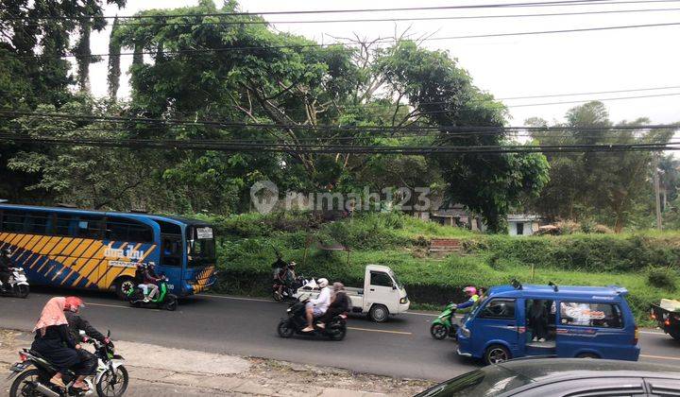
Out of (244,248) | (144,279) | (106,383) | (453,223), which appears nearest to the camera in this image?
(106,383)

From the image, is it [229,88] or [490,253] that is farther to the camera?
[490,253]

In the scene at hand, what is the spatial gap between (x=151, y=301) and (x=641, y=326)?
16.1 metres

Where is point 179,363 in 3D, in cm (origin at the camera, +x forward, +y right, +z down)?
(845, -288, 296)

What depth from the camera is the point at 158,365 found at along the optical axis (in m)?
8.28

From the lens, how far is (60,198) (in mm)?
22688

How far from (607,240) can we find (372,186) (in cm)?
1220

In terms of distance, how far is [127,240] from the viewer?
1559 cm

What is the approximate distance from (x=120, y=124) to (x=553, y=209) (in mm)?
29969

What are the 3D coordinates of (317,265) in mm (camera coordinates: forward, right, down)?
(19766, -934, 2802)

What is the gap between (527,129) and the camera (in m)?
12.4

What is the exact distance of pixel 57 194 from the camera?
23.5 metres

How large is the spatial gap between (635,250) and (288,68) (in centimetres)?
1932

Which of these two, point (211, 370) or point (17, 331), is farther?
point (17, 331)

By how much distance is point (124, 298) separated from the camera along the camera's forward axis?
1542cm

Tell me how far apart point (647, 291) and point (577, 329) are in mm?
11693

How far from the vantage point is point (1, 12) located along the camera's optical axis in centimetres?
1791

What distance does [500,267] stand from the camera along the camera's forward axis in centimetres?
2284

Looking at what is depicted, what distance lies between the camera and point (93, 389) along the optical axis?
615 centimetres

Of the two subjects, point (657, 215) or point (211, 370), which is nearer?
point (211, 370)

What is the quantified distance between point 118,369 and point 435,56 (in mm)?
13131

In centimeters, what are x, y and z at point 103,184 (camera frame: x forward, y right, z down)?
(2208, -1112, -64)

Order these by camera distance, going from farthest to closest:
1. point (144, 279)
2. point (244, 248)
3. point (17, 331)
point (244, 248)
point (144, 279)
point (17, 331)
